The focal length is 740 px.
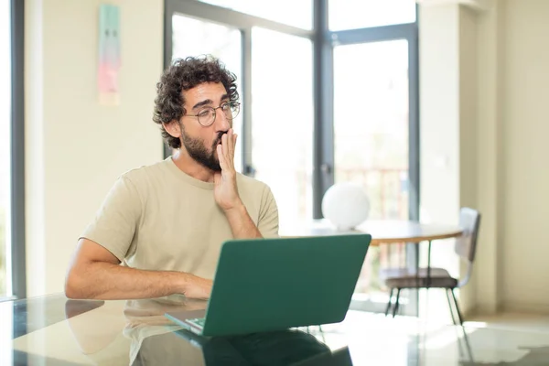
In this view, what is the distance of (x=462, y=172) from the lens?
16.8 feet

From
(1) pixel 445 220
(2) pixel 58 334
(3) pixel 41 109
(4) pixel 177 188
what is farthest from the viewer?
(1) pixel 445 220

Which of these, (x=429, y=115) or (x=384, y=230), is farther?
(x=429, y=115)

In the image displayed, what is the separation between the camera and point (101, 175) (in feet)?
12.6

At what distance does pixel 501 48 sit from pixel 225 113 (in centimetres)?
381

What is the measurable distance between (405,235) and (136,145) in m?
1.54

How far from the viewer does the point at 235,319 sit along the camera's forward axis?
1314 mm

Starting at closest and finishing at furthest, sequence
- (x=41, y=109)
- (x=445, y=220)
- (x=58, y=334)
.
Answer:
(x=58, y=334) → (x=41, y=109) → (x=445, y=220)

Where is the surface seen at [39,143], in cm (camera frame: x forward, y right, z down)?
(354, -113, -19)

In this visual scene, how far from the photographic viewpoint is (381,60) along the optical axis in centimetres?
556

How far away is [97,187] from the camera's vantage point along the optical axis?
3.81 m

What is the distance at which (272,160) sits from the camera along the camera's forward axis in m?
5.42

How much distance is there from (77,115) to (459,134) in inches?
104

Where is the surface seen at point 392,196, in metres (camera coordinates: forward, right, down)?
(5.63, 0.90, 0.10)

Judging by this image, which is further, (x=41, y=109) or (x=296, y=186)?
(x=296, y=186)

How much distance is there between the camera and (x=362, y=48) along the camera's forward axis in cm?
563

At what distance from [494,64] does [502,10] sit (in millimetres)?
423

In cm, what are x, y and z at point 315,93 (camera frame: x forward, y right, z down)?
(584, 32, -71)

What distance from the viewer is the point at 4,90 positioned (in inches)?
141

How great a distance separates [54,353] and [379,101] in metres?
4.57

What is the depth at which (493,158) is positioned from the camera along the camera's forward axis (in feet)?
17.4

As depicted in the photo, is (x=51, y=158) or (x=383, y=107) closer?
(x=51, y=158)

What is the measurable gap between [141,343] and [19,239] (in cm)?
248
